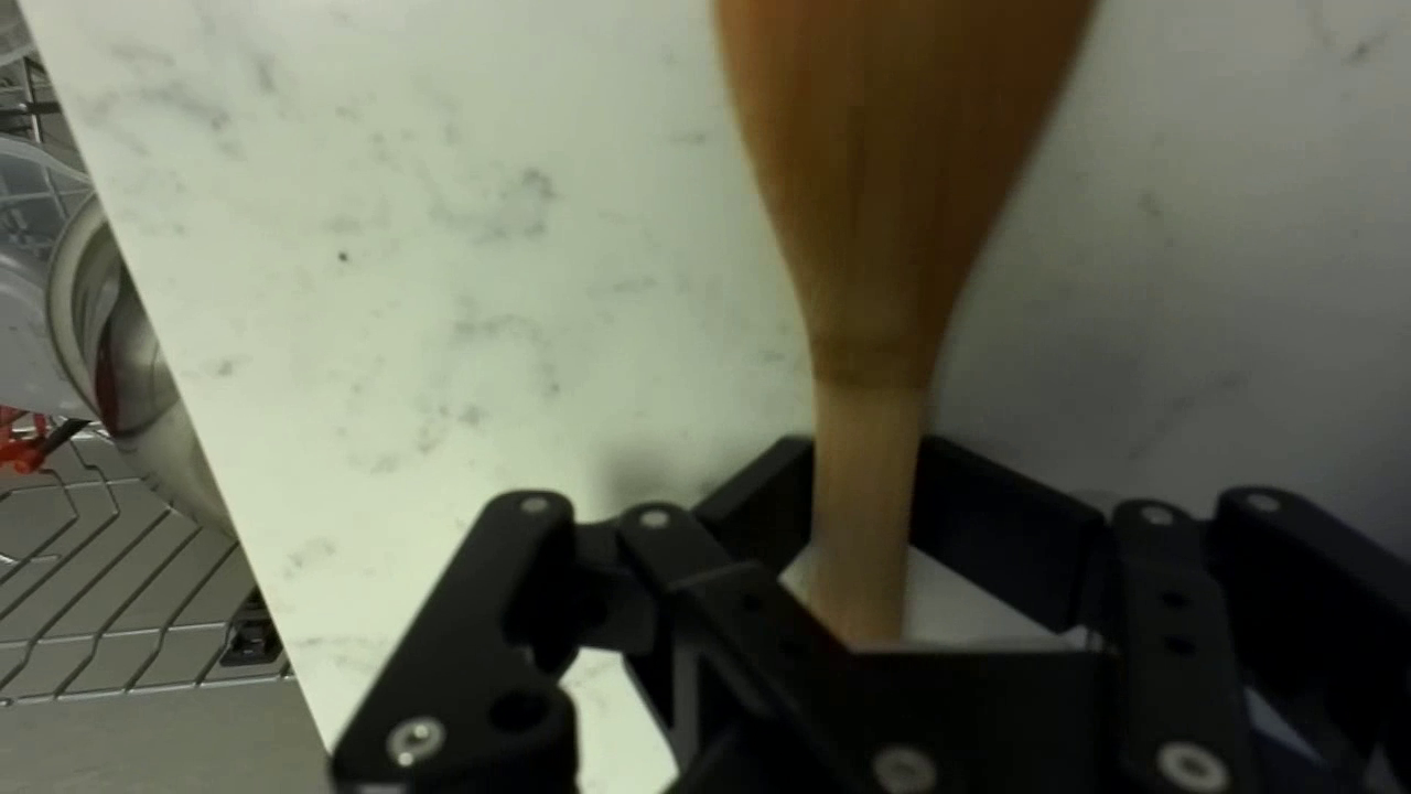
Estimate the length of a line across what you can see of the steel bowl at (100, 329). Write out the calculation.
Real size: about 14.8 cm
Opposite edges: (60, 236), (174, 507)
Apparent size = sqrt((174 - 60)^2 + (507 - 236)^2) = 294 px
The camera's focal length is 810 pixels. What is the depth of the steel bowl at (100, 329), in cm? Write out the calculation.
Distance = focal length * real size / apparent size = 810 * 14.8 / 294 = 40.8 cm
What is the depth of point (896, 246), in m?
0.14
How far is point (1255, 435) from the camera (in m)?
0.16
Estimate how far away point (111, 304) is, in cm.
41.5
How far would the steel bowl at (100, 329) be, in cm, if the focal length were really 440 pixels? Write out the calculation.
Distance = focal length * real size / apparent size = 440 * 14.8 / 294 = 22.1 cm
